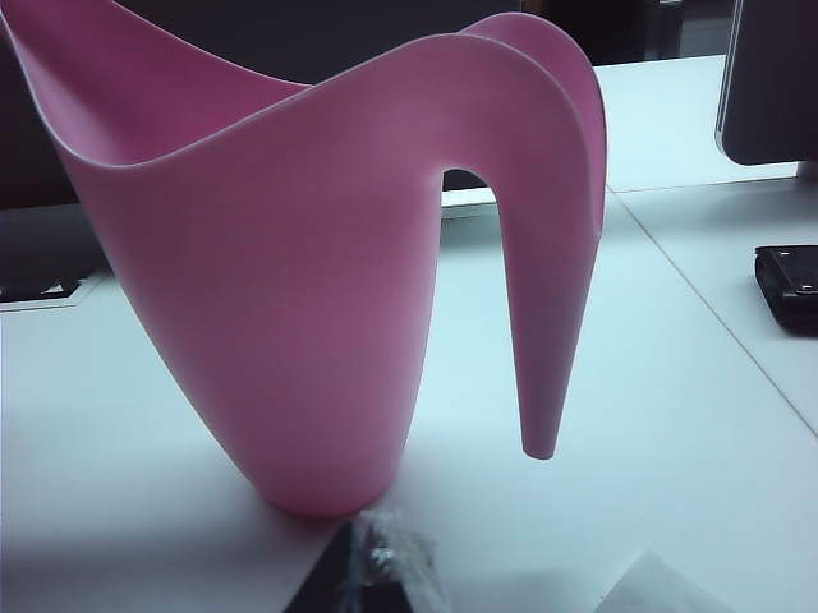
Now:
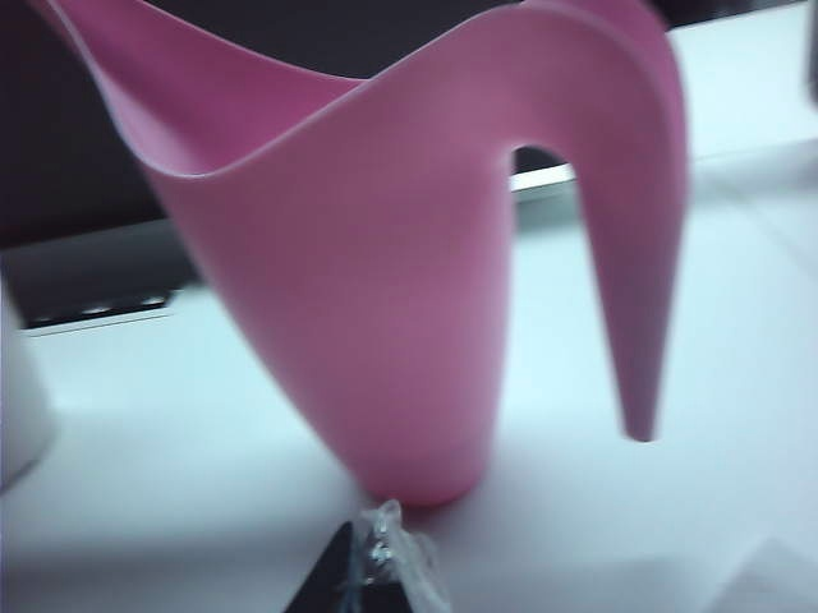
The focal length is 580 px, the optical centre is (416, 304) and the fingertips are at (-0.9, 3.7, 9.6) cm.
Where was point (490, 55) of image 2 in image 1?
[424, 80]
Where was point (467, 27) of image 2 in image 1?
[409, 48]
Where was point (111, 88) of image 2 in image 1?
[33, 68]
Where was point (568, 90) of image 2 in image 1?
[495, 121]
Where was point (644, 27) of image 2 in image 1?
[572, 70]
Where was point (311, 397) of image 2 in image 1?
[220, 403]
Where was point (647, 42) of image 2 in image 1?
[573, 85]
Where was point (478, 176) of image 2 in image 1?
[404, 194]
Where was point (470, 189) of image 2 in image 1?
[396, 206]
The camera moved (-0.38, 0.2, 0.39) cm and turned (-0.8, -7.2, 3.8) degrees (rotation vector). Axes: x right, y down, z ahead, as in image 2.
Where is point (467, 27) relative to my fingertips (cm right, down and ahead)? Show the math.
Match in image 1: (409, 48)
Lens distortion: small
Without the rotation = (409, 48) rotated by (0.8, 7.2, -3.8) degrees = (465, 36)
Parallax in y = 36 − 27 = 9 px, too small to triangulate
Depth ≈ 14.5 cm
Right of the camera = (x − centre x) × depth ÷ focal length = (467 − 416) × 14.5 ÷ 580 = 1.3 cm
Down from the camera = (y − centre y) × depth ÷ focal length = (27 − 304) × 14.5 ÷ 580 = -6.9 cm
Offset = (right, down, depth) − fingertips = (1.3, -6.9, 14.5) − (-0.9, 3.7, 9.6) = (2.2, -10.6, 4.9) cm
Between the fingers? no
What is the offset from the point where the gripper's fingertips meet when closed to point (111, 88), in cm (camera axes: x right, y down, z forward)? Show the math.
Match in image 1: (33, 68)
Lens distortion: small, but the parallax is too slight for a reliable depth
Depth ≈ 21.8 cm
Right of the camera = (x − centre x) × depth ÷ focal length = (111 − 416) × 21.8 ÷ 580 = -11.5 cm
Down from the camera = (y − centre y) × depth ÷ focal length = (88 − 304) × 21.8 ÷ 580 = -8.1 cm
Offset = (right, down, depth) − fingertips = (-11.5, -8.1, 21.8) − (-0.9, 3.7, 9.6) = (-10.6, -11.8, 12.2) cm
Between the fingers? no
